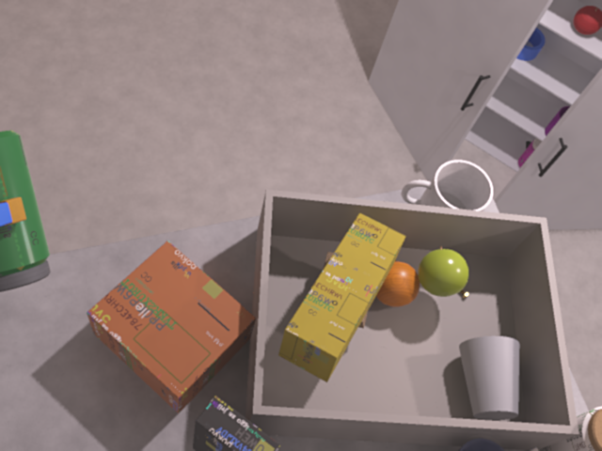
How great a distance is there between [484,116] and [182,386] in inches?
72.17

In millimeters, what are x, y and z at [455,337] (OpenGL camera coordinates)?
(224, -163, -1020)

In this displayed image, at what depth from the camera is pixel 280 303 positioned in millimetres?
1003

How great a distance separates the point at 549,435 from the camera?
2.856ft

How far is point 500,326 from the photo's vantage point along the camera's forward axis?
1.039m

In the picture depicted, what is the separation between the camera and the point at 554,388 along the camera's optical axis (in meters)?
0.910

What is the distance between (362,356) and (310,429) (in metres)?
0.147

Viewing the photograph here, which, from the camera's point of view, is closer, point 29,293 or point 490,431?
point 490,431

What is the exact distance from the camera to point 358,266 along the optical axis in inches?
34.98

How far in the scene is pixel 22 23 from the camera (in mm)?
2295

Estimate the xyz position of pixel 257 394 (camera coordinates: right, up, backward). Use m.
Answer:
(-0.051, -0.197, -0.821)

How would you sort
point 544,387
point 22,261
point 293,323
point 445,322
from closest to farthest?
point 22,261, point 293,323, point 544,387, point 445,322

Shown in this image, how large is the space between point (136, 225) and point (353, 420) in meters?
1.337

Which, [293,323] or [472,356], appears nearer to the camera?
[293,323]

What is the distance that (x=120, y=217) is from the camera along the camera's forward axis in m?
2.035

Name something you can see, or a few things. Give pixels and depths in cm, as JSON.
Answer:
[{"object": "cup", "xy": [492, 376], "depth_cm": 92.4}, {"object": "box", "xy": [340, 298], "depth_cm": 85.6}]

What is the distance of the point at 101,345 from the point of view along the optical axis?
939 mm

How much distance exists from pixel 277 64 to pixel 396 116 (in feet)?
1.453
